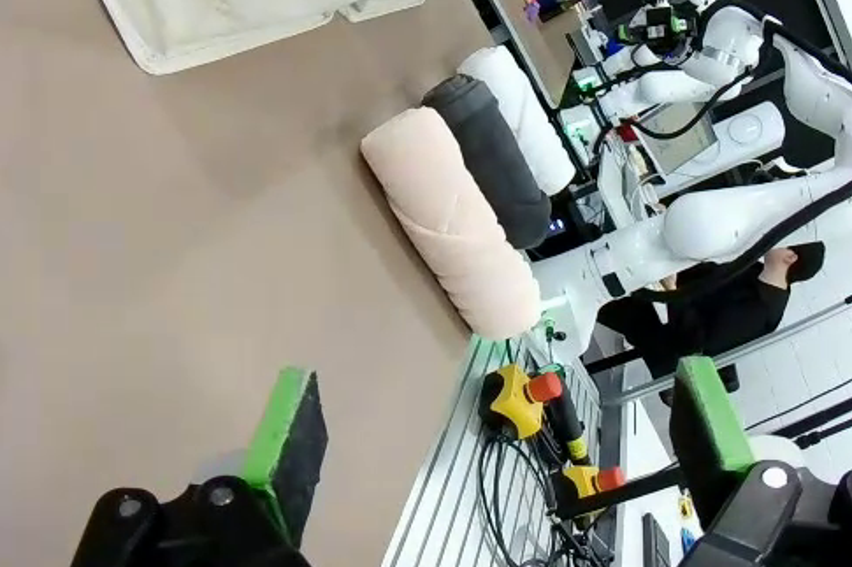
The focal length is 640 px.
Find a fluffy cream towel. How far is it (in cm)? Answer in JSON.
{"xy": [413, 157], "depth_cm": 51.1}
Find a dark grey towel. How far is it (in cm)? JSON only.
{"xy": [461, 100], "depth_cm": 65.7}
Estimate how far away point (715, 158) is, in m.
3.837
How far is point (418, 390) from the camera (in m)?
0.460
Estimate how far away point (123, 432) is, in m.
0.232
